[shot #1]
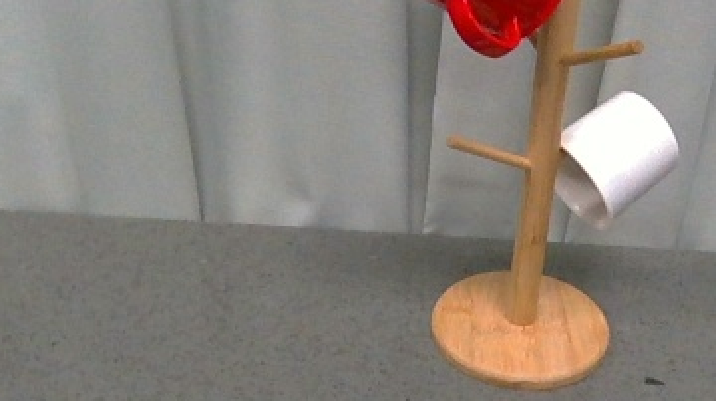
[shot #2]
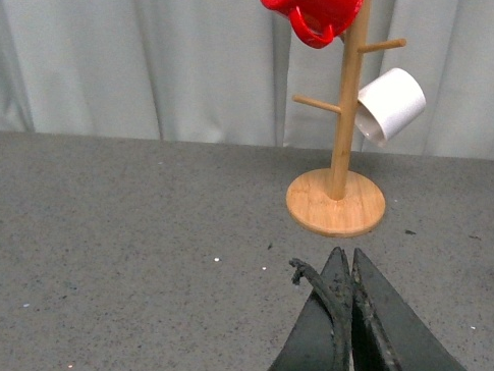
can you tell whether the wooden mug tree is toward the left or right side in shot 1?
Right
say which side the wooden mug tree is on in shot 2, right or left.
Right
